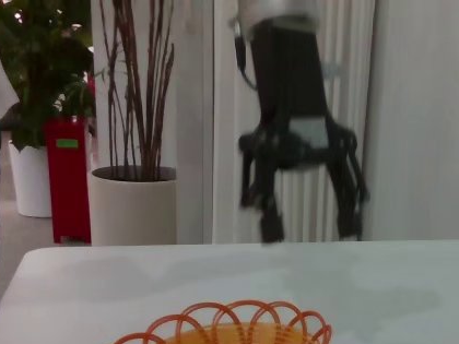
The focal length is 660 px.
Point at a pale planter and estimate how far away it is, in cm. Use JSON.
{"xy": [132, 201], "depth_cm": 222.4}
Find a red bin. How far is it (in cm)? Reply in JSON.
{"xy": [68, 175], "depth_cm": 289.0}
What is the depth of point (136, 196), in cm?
221.7
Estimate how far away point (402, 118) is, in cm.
141.5
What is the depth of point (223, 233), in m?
1.824
